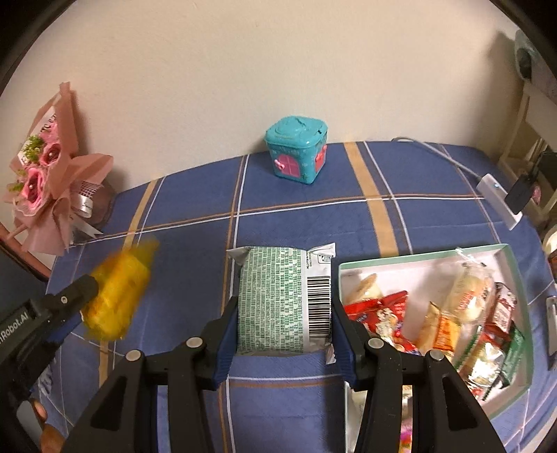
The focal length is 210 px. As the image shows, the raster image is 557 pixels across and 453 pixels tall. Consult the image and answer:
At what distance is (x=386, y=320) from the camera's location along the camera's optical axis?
0.165 m

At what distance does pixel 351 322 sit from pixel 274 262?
0.051 metres

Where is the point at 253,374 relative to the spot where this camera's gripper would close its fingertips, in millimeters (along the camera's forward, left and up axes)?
(73, 32, -105)

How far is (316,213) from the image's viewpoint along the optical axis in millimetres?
296

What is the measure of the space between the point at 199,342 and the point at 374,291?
0.172 metres

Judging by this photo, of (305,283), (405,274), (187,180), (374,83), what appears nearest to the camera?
(305,283)

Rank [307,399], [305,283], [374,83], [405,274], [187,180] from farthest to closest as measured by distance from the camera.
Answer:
1. [187,180]
2. [374,83]
3. [405,274]
4. [307,399]
5. [305,283]

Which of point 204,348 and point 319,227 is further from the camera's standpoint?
point 319,227

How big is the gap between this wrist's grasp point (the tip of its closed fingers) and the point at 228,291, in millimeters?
146

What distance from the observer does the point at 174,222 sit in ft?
1.095

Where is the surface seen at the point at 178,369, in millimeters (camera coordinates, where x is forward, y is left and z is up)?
(60, 37, -44)

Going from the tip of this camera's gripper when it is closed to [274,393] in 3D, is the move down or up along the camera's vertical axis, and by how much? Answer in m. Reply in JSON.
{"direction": "down", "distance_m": 0.121}

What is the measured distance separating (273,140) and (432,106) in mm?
347

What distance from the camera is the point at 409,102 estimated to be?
0.952ft

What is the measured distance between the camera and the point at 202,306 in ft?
0.825

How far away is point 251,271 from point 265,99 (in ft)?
1.076

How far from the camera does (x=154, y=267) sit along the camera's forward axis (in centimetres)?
29.4

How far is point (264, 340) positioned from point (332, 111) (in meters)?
0.383

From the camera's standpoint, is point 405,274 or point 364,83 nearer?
point 405,274

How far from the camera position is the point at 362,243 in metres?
0.262

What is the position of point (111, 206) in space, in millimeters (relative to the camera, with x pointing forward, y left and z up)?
(406, 427, 97)

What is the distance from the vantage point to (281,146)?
0.280 metres

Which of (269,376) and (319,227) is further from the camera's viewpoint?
(319,227)

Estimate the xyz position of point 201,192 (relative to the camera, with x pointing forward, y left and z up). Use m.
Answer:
(0.360, 0.145, 0.096)

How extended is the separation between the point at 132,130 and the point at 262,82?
0.911 feet

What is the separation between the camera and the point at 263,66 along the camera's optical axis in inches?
9.98

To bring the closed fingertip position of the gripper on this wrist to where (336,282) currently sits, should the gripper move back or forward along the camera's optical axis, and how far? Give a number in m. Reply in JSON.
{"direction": "forward", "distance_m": 0.109}
